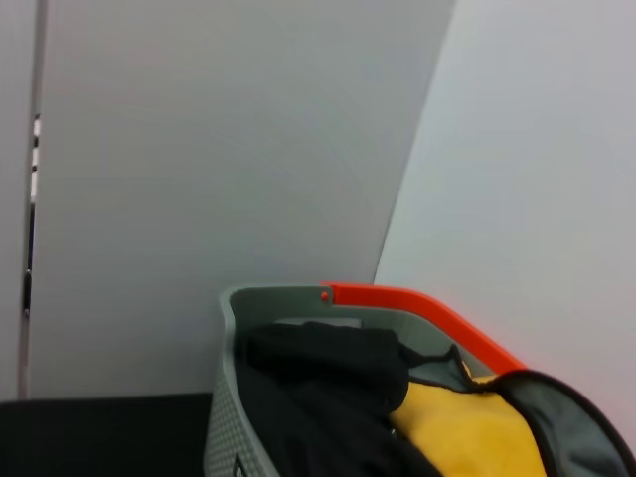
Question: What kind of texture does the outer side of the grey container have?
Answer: A fine, woven-looking texture

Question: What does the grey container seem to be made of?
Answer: Plastic

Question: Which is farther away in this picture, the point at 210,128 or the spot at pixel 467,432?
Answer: the point at 210,128

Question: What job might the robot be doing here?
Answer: It may be putting fabric items into a basket or taking them out, though the photo alone doesn't make that certain.

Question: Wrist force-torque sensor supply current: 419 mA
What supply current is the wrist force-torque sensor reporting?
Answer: 419 mA

